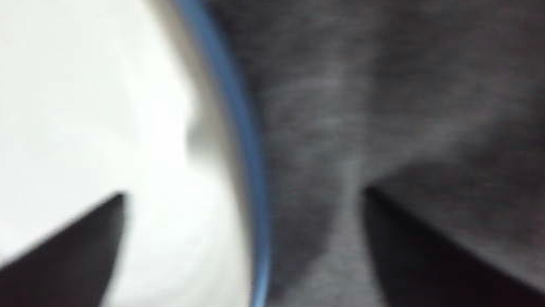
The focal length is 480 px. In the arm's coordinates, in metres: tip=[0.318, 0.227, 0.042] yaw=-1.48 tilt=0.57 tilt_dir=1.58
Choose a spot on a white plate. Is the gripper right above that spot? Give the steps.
White plate: pixel (34, 48)
Spot straight below the gripper: (248, 205)
Error right in the picture ≈ -0.078 m
Error up in the picture ≈ 0.030 m
Picture right, in the arm's axes = (cos(yaw), sin(yaw)) = (cos(-1.48), sin(-1.48)) = (0.091, -0.996)
Picture up, in the arm's axes = (-sin(yaw), cos(yaw)) = (0.996, 0.091)
Move = error right × picture right + error up × picture up = -0.078 × (0.091, -0.996) + 0.030 × (0.996, 0.091) = (0.023, 0.080) m
Target = tip + move = (0.318, 0.227) + (0.023, 0.080) = (0.341, 0.307) m
Length of the move = √(0.023² + 0.080²) = 0.083 m
Lined up (within 0.02 m)? 0.083 ≥ 0.02, so no
